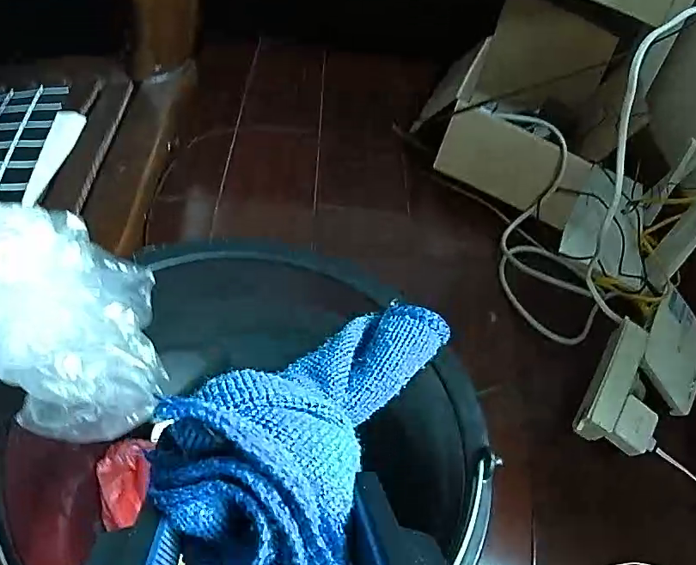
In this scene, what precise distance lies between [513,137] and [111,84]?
0.518 metres

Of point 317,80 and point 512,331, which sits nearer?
point 512,331

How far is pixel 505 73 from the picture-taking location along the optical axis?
79.5 cm

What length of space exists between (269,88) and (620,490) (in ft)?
2.397

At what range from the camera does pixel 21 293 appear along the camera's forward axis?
106mm

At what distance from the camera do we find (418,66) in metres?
0.897

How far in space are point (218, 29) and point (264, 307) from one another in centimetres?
76.1

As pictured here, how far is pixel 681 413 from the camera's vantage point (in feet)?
1.758

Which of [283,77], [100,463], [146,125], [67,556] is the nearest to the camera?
[67,556]

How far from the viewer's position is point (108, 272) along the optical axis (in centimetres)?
12.2

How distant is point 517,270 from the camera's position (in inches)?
24.87

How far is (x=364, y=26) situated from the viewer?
86.5 cm

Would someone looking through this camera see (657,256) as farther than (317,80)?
No

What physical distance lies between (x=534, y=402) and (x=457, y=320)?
12.4 cm

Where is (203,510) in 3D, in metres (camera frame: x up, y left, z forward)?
(-0.044, 0.027, 0.092)

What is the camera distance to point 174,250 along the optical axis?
0.276 m

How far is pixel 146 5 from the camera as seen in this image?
1.768 ft

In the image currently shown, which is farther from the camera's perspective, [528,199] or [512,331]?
[528,199]

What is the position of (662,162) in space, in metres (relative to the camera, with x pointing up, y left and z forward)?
(0.212, -0.526, 0.753)

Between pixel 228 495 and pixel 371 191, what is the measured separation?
0.608 meters

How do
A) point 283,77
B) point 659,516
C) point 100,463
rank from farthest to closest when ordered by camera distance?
point 283,77
point 659,516
point 100,463

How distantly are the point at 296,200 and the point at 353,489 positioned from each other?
0.564m

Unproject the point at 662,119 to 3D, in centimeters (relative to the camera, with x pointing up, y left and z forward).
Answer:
(28.6, -53.5, 74.8)
